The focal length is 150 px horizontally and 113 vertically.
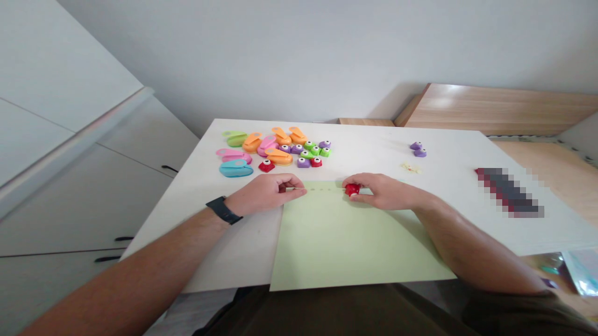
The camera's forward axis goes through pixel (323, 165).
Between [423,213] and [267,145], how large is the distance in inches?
14.34

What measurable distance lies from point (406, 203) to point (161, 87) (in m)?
1.303

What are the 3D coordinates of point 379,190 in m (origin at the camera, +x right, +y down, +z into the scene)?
(0.097, 0.057, 0.253)

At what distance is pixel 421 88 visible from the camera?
88.6cm

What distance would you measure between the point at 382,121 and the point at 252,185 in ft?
3.569

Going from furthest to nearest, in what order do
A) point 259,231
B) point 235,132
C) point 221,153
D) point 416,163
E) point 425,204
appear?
point 416,163 > point 235,132 > point 221,153 > point 259,231 > point 425,204

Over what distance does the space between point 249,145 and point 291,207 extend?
22.2cm

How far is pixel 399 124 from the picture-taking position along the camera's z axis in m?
1.003

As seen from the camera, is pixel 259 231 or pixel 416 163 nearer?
pixel 259 231

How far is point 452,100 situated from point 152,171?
5.673 feet

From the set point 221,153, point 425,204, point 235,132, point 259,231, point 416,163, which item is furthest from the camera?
point 416,163

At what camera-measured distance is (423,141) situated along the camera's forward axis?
0.496 m

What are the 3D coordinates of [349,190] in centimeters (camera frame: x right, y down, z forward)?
(5.4, 7.1, 31.2)

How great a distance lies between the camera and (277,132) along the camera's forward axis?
0.382 metres

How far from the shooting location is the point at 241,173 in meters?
0.322

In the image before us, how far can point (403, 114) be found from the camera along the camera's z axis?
955 mm

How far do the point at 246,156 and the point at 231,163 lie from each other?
47mm

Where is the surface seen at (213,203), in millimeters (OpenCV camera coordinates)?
(-164, 75, 217)

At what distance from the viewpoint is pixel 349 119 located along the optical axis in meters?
1.017

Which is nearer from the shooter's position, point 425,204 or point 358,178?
point 425,204

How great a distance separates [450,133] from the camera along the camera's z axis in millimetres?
543

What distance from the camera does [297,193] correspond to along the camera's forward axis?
0.918 ft
